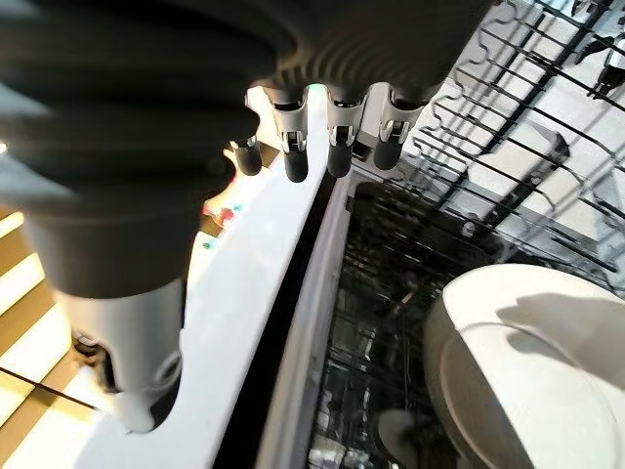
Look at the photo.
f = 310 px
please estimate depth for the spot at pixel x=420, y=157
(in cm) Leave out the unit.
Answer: 44.7
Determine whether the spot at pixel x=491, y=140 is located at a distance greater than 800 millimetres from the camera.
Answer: Nope
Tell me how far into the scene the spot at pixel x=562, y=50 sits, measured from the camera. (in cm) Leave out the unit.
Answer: 32.4
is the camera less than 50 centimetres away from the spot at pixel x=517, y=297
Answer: Yep
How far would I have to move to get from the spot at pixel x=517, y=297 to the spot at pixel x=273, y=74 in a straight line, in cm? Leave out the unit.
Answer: 29.4
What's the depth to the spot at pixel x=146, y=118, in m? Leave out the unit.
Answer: 0.048
